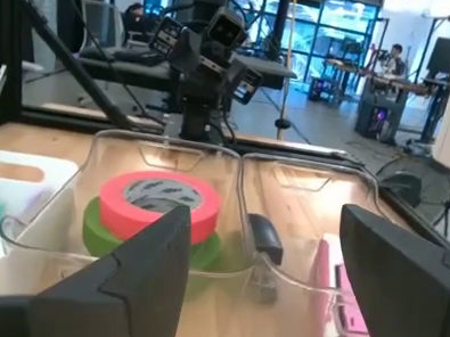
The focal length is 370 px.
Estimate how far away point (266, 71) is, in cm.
127.8
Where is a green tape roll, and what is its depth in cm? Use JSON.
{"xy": [101, 241], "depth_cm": 33.1}
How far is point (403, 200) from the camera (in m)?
0.66
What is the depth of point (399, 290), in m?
0.07
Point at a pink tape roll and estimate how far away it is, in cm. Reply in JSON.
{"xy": [141, 194], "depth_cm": 40.1}
